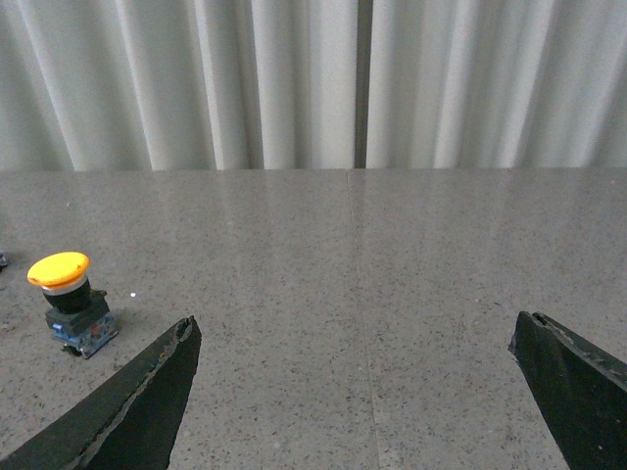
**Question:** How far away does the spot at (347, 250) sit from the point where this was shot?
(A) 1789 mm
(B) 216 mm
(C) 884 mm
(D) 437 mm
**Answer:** D

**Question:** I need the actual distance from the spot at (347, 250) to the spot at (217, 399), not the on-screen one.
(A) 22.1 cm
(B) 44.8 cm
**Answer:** A

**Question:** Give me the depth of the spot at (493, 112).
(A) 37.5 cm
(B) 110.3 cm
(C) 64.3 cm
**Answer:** C

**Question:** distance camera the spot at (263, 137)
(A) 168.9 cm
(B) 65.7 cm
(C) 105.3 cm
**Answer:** B

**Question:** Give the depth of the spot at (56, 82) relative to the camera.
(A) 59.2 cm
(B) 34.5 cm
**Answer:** A

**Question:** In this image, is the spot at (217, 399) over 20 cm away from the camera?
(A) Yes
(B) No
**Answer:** A

